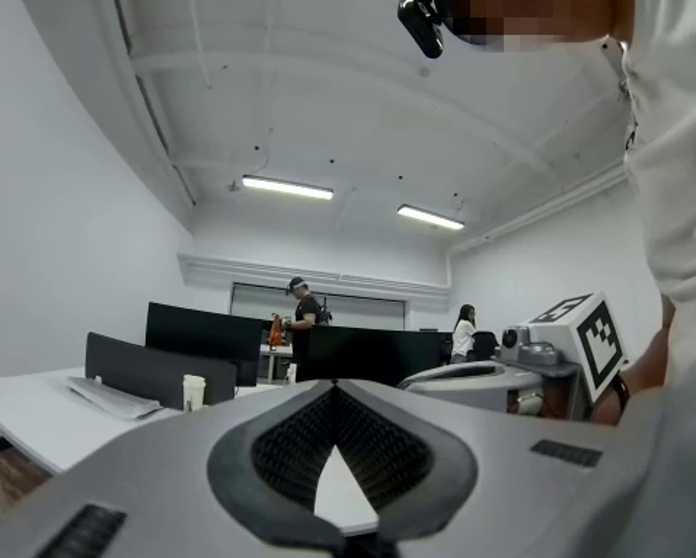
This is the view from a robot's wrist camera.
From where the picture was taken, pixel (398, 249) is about 462 centimeters away.
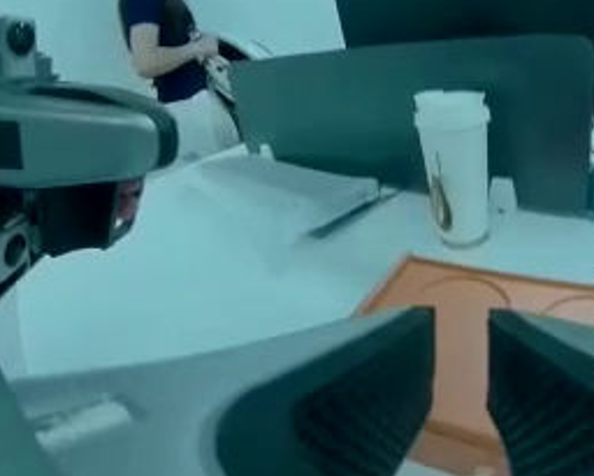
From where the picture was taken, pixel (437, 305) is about 28 centimeters away.
